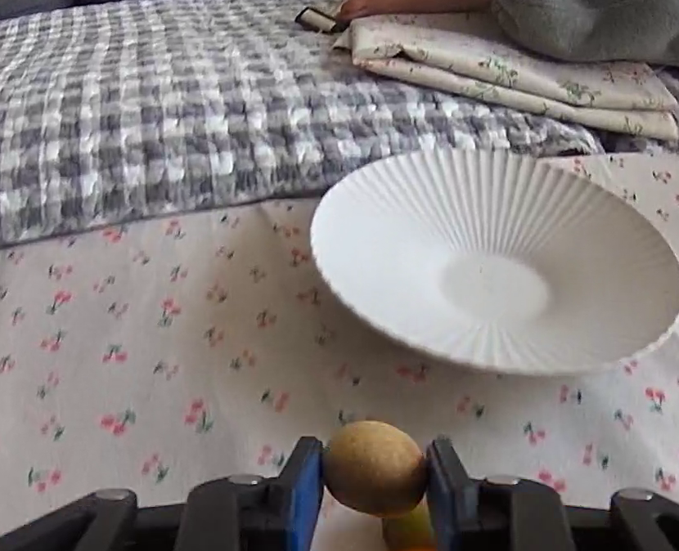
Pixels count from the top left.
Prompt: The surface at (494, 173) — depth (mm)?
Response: 414mm

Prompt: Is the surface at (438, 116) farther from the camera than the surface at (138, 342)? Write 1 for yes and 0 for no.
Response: 1

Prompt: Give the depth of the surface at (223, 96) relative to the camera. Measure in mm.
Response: 463mm

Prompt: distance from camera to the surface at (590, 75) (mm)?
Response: 543mm

